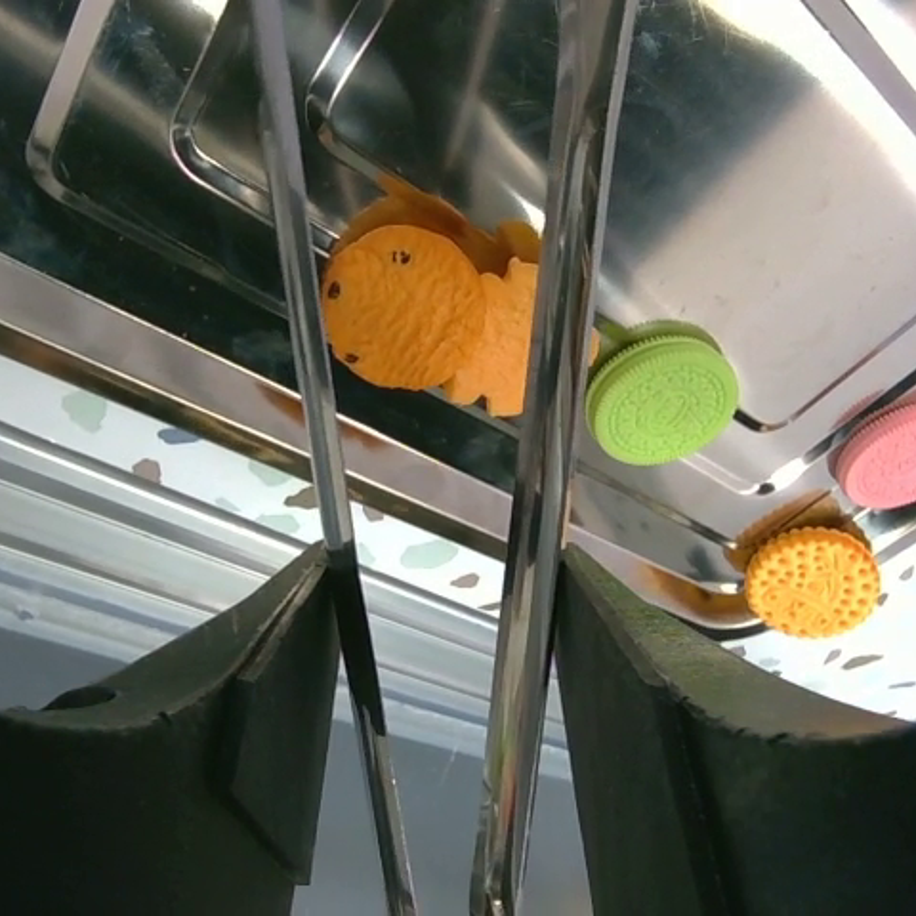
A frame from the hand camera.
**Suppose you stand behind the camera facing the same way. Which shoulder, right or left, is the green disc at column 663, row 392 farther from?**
left

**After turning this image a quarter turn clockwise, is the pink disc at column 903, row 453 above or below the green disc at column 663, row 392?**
below

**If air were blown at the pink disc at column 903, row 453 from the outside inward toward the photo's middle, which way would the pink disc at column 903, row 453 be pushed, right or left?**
left

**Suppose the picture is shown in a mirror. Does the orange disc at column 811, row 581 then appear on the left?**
yes

